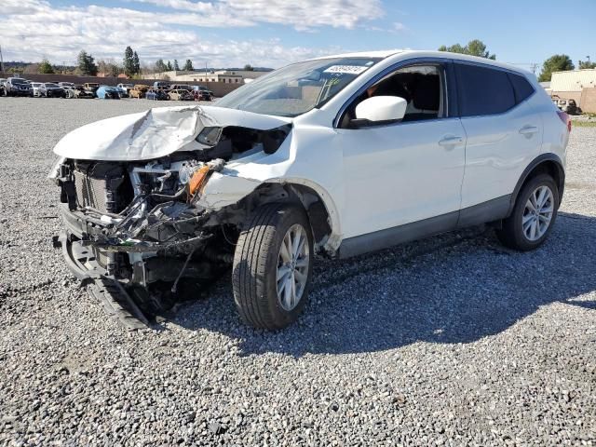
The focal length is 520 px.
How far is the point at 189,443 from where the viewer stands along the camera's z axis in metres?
2.54

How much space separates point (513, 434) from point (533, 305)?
178 cm

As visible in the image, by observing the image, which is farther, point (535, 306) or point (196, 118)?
point (535, 306)

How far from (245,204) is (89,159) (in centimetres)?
106

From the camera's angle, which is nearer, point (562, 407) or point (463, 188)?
point (562, 407)

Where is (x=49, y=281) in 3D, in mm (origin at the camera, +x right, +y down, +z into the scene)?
(-2072, 486, 4375)

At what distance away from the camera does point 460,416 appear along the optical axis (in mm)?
2785

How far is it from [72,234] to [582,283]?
4362mm

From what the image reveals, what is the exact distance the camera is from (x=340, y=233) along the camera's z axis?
3854 mm

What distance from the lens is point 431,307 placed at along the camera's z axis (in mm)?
4090

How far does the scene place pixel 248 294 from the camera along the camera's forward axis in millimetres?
3379

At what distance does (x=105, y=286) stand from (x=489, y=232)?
4327mm

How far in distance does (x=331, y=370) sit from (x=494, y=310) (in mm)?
1622

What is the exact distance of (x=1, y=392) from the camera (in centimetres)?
289

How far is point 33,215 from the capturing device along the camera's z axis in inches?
250

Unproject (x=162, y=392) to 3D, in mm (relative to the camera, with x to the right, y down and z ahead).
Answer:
(-758, 946, 2932)

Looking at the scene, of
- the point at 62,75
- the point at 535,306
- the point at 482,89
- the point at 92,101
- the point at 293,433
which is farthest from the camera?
the point at 62,75

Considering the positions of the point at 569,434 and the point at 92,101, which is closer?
the point at 569,434

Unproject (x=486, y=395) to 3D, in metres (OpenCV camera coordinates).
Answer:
(1.07, 0.98, 2.99)

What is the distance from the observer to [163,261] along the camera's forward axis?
3469 mm

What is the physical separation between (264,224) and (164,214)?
0.63m

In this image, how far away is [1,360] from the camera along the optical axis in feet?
10.5

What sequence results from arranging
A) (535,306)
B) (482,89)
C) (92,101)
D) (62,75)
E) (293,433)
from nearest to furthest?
(293,433) < (535,306) < (482,89) < (92,101) < (62,75)
